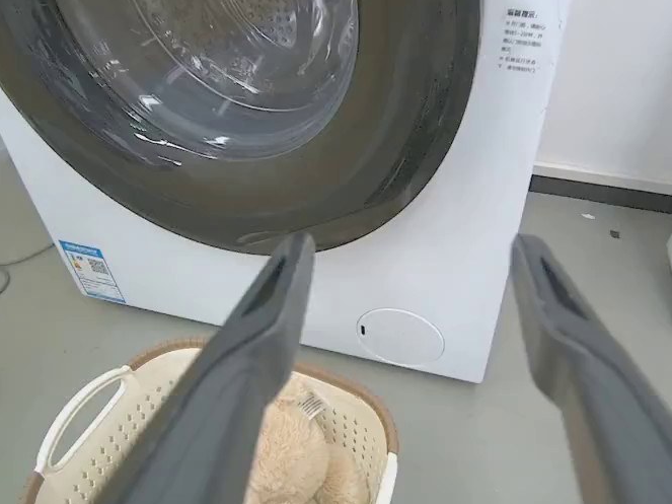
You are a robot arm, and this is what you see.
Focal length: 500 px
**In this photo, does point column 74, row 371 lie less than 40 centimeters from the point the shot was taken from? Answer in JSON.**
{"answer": false}

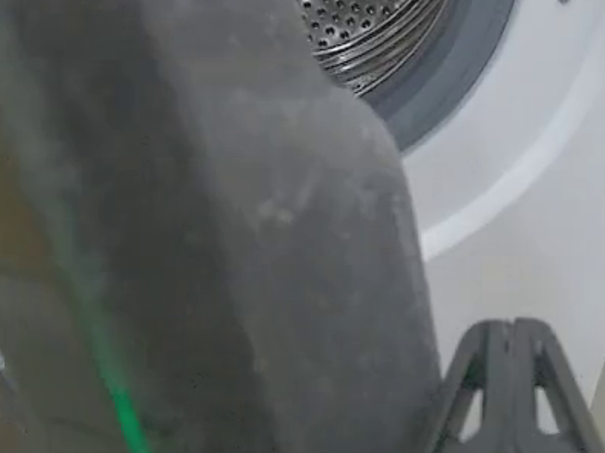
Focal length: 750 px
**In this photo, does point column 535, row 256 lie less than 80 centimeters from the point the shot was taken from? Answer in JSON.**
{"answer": true}

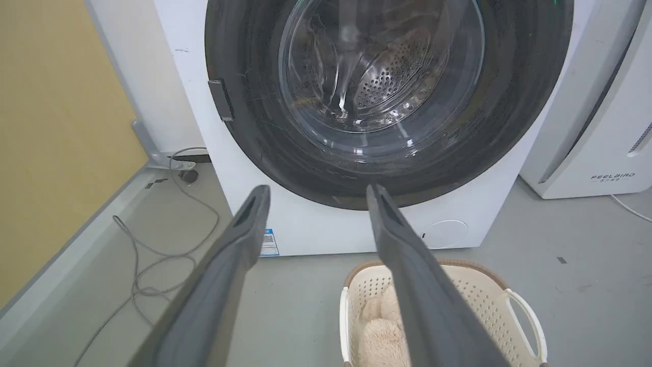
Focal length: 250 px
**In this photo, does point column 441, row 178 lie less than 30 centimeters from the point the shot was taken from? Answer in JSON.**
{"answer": false}

